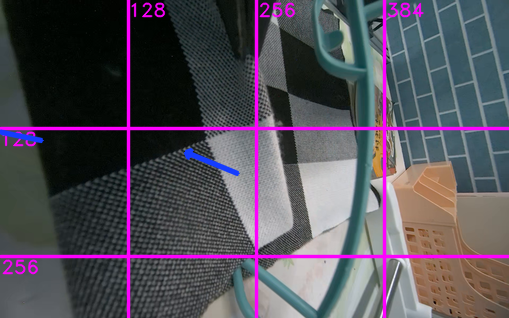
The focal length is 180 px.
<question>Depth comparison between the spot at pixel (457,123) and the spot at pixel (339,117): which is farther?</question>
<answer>the spot at pixel (457,123)</answer>
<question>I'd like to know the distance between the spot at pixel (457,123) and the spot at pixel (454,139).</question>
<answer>about 4.4 cm</answer>
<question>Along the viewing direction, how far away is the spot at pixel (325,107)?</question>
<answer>about 23.8 cm</answer>
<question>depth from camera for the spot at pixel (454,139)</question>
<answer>about 53.4 cm</answer>
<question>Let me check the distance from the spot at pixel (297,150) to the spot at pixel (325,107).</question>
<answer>about 9.1 cm</answer>
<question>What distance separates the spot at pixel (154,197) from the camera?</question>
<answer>about 8.2 cm</answer>
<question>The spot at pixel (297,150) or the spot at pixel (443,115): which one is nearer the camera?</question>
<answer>the spot at pixel (297,150)</answer>
